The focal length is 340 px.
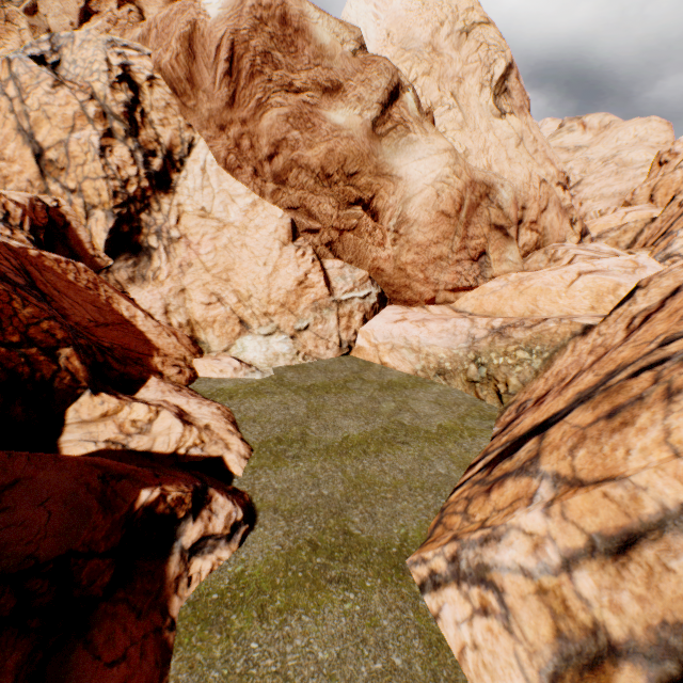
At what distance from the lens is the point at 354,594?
5.21 meters

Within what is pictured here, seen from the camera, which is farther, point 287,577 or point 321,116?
point 321,116

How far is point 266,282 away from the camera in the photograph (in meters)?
13.9

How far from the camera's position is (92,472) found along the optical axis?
5109 millimetres

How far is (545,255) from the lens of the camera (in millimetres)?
17469

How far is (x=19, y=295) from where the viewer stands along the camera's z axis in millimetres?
7434

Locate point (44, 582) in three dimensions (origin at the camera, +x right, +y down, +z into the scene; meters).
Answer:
(-3.62, 2.93, 4.16)

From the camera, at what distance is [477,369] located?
475 inches

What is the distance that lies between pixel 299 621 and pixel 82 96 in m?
18.1

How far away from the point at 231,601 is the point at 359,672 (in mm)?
1958

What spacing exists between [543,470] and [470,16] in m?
24.7

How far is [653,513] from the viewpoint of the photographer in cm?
365

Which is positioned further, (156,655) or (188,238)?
(188,238)

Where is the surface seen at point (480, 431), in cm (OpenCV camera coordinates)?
(406, 263, 995)

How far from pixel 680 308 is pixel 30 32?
99.2 ft

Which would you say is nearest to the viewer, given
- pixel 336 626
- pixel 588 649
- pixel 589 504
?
pixel 588 649

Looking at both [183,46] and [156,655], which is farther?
[183,46]

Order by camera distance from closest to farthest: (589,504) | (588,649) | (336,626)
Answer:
(588,649), (589,504), (336,626)

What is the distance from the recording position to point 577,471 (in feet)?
15.6

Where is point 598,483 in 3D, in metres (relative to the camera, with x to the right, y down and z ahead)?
(3.21, 1.78, 4.27)

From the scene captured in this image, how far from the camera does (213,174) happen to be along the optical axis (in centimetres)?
1512

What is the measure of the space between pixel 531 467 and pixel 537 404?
349 centimetres

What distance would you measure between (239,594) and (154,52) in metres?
19.9
